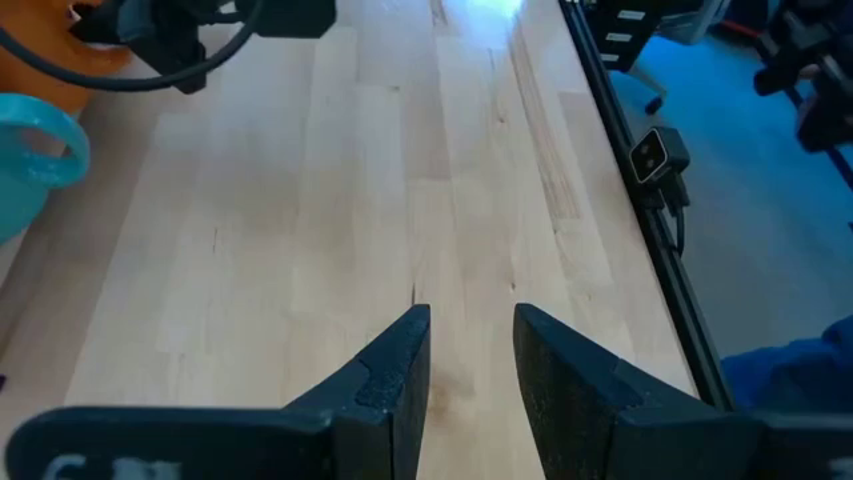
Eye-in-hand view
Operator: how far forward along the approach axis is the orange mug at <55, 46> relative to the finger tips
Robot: around 246 mm
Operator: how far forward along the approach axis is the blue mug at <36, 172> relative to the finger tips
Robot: around 194 mm
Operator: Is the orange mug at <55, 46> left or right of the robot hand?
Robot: left
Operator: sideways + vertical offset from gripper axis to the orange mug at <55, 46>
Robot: left 285 mm, up 85 mm
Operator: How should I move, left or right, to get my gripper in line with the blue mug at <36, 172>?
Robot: left
